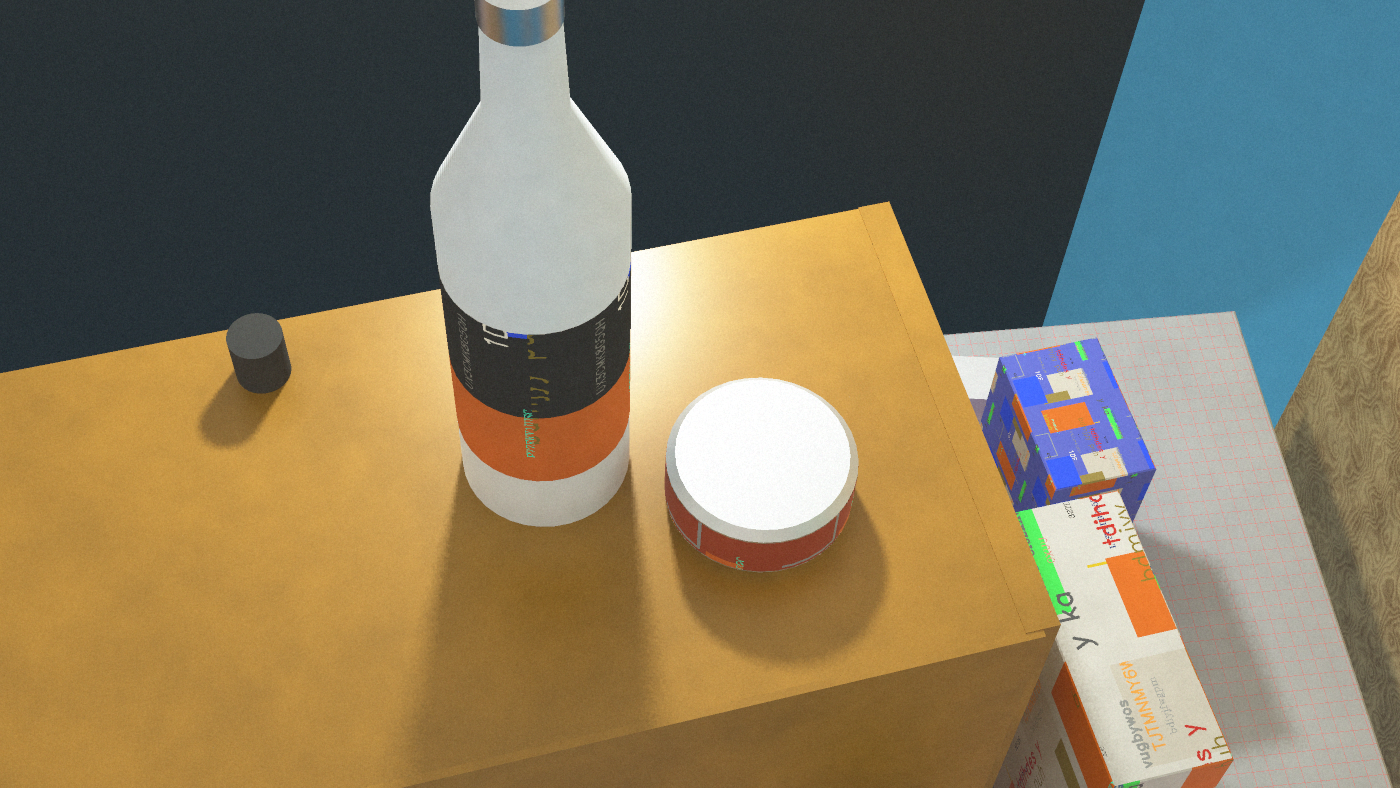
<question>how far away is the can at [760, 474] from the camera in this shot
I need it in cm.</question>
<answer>85.3</answer>
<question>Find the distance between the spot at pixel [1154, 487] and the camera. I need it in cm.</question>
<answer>128.0</answer>
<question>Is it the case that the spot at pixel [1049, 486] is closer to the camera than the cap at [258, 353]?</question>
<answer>No.</answer>
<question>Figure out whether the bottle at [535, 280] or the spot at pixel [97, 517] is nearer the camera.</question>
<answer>bottle at [535, 280]</answer>
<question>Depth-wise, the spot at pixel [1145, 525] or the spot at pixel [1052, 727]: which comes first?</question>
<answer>spot at pixel [1052, 727]</answer>
